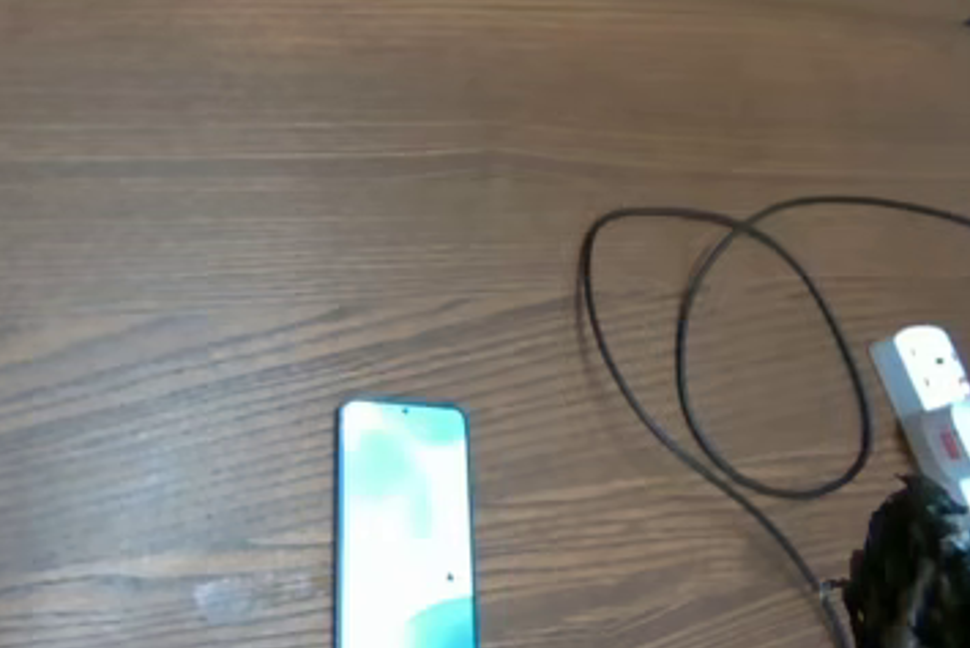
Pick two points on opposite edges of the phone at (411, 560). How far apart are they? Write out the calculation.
True size ≈ 7.4 cm
Endpoints: (337, 560), (474, 560)
Apparent size = 474 - 337 = 137 px
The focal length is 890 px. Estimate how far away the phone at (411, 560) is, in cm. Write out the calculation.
Distance from the camera = focal length × true size / apparent size = 890 × 7.4 / 137 = 48.1 cm
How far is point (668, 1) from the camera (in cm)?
72.4
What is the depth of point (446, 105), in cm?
59.7
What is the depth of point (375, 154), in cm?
55.9
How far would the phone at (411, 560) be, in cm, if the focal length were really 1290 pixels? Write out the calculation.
Distance from the camera = focal length × true size / apparent size = 1290 × 7.4 / 137 = 69.7 cm
